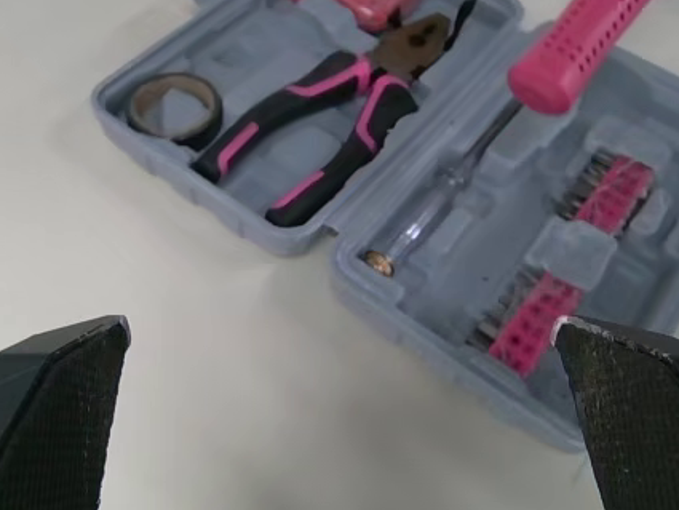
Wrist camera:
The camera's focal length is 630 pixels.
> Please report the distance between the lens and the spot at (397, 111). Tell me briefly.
Around 28.8 centimetres.
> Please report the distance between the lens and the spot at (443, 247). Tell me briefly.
Around 25.7 centimetres.
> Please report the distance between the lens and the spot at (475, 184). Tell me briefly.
Around 27.5 centimetres.
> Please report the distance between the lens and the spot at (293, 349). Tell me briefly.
Around 23.2 centimetres.
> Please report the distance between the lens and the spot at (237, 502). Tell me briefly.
Around 20.0 centimetres.
